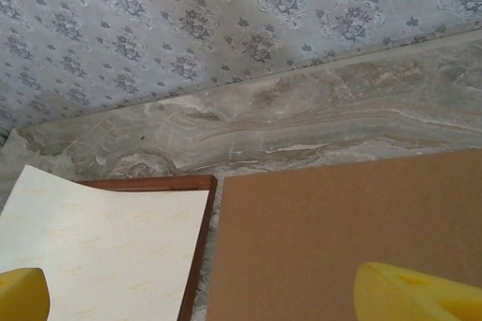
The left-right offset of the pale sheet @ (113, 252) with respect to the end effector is 4.2 in left.
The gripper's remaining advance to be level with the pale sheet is 11.6 in.
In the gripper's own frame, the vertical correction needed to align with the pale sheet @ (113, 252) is 10.0 in down.
